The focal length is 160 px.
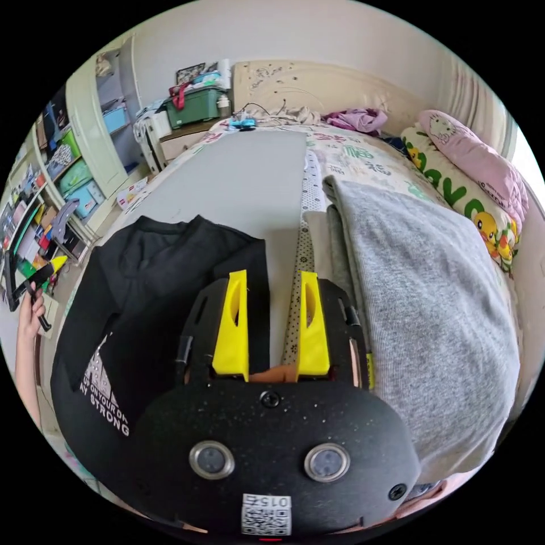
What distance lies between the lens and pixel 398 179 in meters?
0.466

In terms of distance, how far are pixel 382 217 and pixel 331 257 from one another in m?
0.081

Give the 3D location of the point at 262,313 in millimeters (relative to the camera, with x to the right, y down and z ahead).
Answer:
(-14, 46, 202)

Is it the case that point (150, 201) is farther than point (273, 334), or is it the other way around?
point (150, 201)

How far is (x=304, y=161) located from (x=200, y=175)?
34.6 centimetres

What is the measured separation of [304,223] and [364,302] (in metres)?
0.207

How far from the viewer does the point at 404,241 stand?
5.46 inches

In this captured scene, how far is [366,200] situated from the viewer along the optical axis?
171mm

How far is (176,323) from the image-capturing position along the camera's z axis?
0.615 feet

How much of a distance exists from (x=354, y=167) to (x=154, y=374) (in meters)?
0.791

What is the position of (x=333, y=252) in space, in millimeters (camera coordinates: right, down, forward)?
(75, -31, 190)

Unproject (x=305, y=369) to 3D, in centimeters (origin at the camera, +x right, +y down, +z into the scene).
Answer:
(1.3, 3.8, 5.8)

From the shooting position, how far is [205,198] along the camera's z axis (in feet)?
1.136

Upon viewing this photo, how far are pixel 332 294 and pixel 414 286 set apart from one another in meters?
0.103

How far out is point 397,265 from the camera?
0.135 metres

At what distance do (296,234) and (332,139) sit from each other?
868 millimetres

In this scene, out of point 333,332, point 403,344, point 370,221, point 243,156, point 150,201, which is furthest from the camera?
point 243,156

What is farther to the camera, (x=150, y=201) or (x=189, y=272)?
(x=150, y=201)

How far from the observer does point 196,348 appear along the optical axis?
64 mm

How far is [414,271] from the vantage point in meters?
0.125

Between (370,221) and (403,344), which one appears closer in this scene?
(403,344)

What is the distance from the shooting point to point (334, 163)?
19.04 inches

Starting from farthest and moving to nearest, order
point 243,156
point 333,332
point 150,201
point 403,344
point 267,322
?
point 243,156, point 150,201, point 267,322, point 403,344, point 333,332
